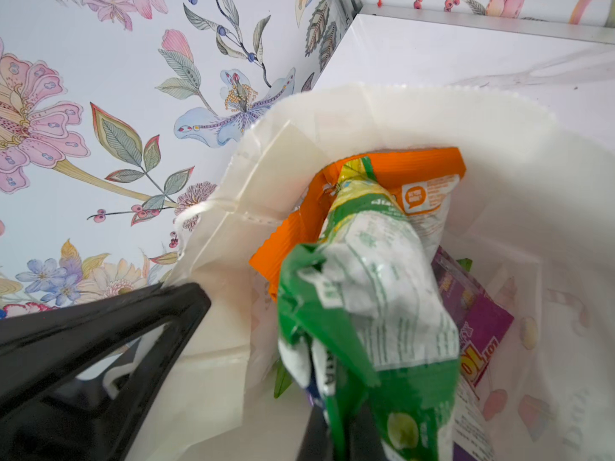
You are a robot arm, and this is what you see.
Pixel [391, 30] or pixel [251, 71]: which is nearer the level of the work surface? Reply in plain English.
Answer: It's pixel [391, 30].
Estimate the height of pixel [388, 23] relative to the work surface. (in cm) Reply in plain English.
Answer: Its height is 0.0 cm.
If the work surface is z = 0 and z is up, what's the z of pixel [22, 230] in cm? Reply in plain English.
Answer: It's 19.2 cm up.
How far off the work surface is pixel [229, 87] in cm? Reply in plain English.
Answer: It's 8.6 cm up.
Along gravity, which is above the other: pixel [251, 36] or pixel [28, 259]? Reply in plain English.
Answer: Pixel [28, 259] is higher.
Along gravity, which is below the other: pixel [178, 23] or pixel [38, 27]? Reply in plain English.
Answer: Pixel [178, 23] is lower.
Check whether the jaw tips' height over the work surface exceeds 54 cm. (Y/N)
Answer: N.
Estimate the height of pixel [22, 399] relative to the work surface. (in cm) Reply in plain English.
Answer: Its height is 29.5 cm.
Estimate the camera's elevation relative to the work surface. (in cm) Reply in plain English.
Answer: It's 34.0 cm up.
